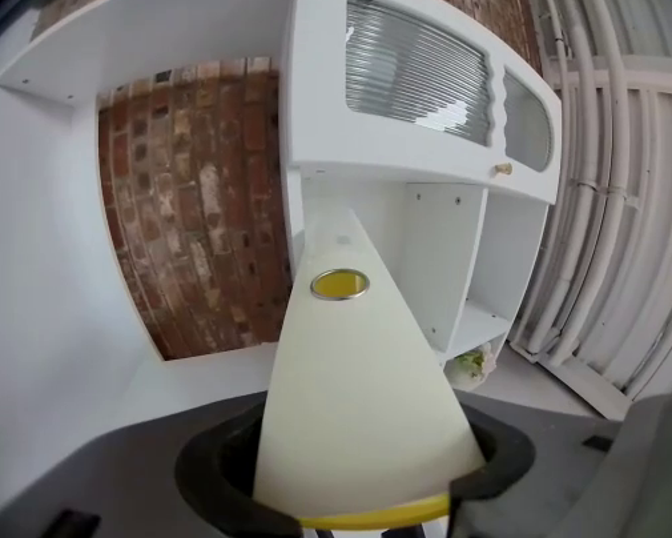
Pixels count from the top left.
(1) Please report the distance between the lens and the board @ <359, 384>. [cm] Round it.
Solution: 8
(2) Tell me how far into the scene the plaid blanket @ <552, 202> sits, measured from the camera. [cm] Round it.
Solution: Not visible
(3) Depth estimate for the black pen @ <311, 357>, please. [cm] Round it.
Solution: Can't see any black pen
